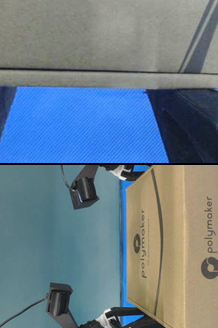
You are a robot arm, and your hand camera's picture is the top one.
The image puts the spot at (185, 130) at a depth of 12.3cm.
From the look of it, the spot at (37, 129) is 19.6cm from the camera.
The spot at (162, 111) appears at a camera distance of 14.7cm.
